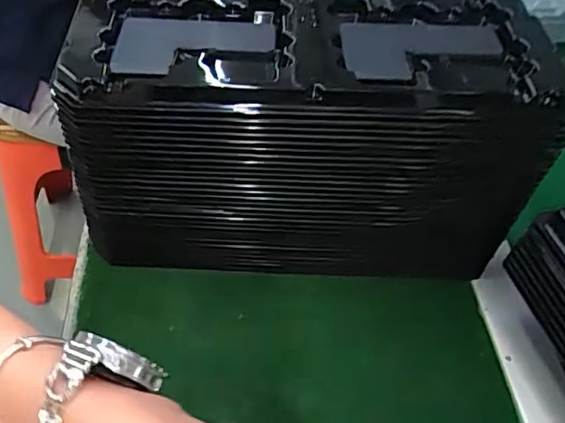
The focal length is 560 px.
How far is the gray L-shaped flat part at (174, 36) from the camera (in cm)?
34.0
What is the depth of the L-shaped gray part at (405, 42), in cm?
33.1
